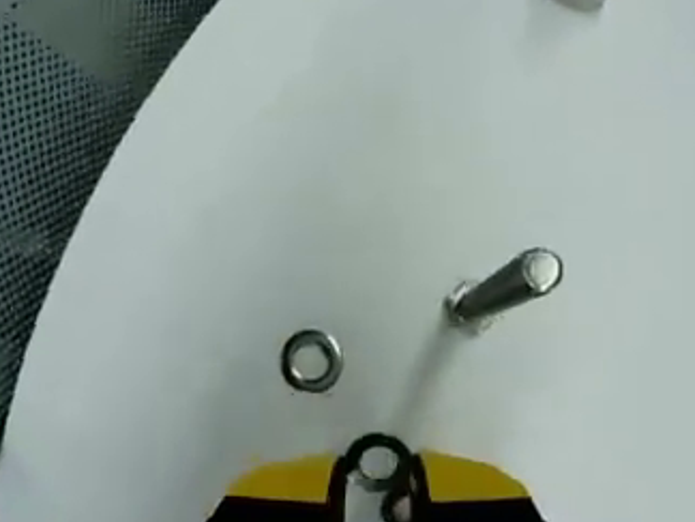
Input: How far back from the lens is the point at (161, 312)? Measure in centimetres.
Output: 14.7 cm
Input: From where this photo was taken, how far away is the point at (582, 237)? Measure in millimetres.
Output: 148 mm
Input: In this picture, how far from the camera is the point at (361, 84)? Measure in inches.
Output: 6.4 in
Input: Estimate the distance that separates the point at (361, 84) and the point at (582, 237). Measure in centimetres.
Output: 10.0 cm
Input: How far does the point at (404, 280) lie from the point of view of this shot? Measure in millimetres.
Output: 147 mm
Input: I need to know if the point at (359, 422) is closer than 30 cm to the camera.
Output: yes
